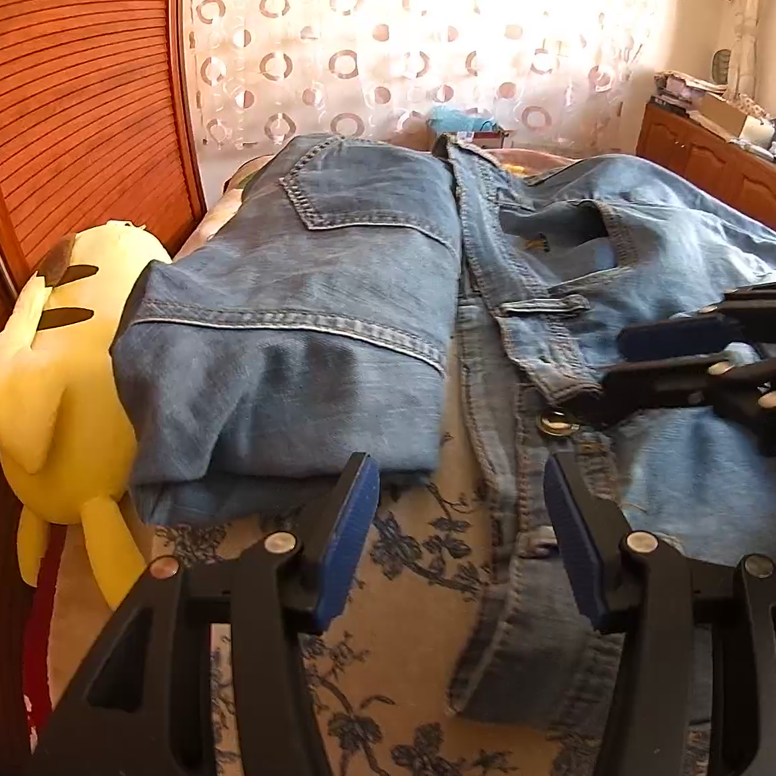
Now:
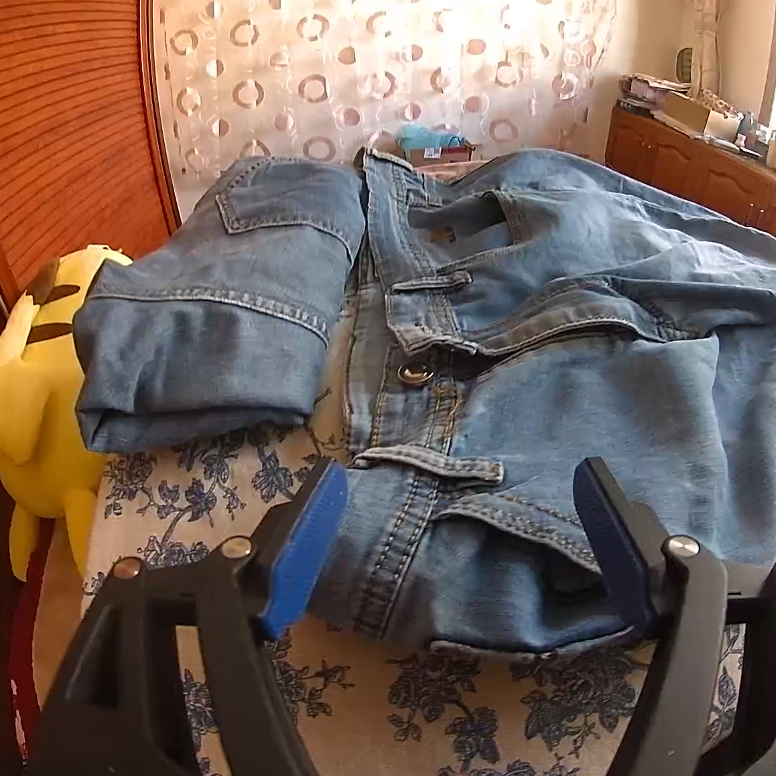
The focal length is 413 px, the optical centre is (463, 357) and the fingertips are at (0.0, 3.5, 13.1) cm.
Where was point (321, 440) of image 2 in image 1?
[448, 500]
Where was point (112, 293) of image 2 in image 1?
[171, 316]
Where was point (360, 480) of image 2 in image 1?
[550, 576]
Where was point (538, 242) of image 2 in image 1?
[649, 267]
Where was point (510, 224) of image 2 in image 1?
[613, 241]
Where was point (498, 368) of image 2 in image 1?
[642, 420]
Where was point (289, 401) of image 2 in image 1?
[419, 462]
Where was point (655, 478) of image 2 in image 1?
out of view
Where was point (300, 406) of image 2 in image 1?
[431, 465]
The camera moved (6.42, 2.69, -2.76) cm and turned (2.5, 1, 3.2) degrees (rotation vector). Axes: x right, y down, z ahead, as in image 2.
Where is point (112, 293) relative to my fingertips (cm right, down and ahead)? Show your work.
Match in image 1: (171, 316)
Lens distortion: too large to triangulate
Depth ≈ 14.1 cm
Right of the camera ≈ -16.6 cm
Down from the camera ≈ -3.0 cm
Offset = (right, down, depth) − fingertips = (-16.6, -3.0, 14.1) − (0.0, 3.5, 13.1) = (-16.6, -6.5, 1.0) cm
Between the fingers? no
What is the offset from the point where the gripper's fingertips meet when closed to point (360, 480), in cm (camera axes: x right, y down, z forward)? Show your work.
Match in image 1: (550, 576)
Lens distortion: too large to triangulate
Depth ≈ 13.7 cm
Right of the camera ≈ -3.6 cm
Down from the camera ≈ 4.3 cm
Offset = (right, down, depth) − fingertips = (-3.6, 4.3, 13.7) − (0.0, 3.5, 13.1) = (-3.6, 0.8, 0.6) cm
Between the fingers? maybe
